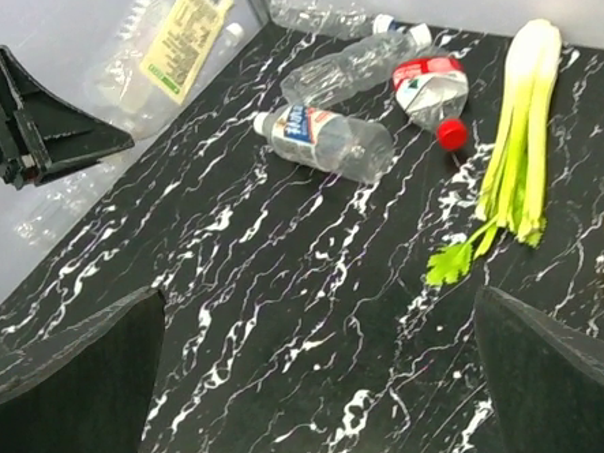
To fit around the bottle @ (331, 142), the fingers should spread 6.6 cm.
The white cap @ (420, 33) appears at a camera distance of 70.9 cm.
